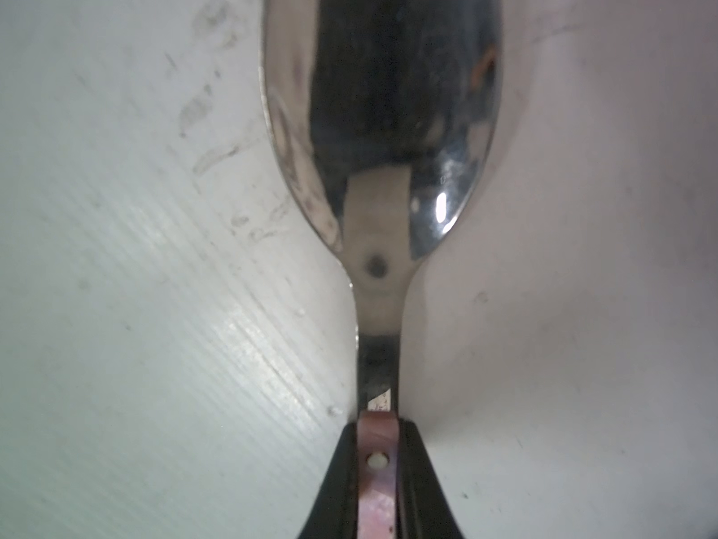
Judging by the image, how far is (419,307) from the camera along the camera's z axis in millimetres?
78

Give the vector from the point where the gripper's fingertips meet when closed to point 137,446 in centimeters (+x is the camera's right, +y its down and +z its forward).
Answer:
(-7.6, 0.2, 0.4)

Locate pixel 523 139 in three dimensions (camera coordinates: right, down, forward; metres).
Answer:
(0.036, -0.026, 0.062)

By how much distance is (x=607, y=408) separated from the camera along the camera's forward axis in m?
0.086

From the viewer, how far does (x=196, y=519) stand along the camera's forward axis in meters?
0.112

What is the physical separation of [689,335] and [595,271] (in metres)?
0.036

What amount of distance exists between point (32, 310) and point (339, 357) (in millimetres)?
79

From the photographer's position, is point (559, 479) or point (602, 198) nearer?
point (602, 198)

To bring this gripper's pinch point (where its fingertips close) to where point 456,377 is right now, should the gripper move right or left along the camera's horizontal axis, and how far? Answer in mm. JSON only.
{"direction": "right", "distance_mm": 20}

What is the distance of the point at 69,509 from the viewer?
11.3 centimetres

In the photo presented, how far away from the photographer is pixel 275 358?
86 millimetres

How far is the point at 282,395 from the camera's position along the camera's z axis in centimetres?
9.0

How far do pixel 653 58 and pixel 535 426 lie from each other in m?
0.092

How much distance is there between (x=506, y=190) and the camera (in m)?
0.066

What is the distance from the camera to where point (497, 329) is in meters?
0.079

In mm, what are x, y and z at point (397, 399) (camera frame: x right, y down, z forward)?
(11, 34, 84)

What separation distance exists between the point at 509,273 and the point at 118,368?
108 mm

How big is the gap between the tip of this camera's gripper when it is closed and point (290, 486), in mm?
37

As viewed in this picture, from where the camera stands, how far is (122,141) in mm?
67

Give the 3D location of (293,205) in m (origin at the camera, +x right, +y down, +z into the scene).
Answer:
(-0.015, -0.014, 0.070)

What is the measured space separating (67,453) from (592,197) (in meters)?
0.164

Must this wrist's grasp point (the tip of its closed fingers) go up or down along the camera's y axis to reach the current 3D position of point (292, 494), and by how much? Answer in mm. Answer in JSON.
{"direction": "down", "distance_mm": 22}

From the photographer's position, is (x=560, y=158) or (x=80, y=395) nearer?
(x=560, y=158)

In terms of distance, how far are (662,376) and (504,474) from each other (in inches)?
2.18

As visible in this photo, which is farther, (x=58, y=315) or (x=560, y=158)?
(x=58, y=315)
